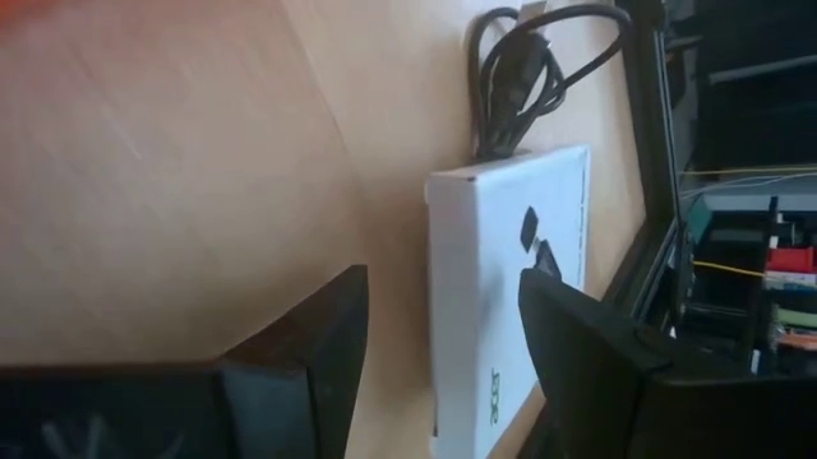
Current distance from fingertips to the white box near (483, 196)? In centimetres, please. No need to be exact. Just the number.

3

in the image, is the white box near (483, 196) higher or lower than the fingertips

higher

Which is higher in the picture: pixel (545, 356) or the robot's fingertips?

the robot's fingertips

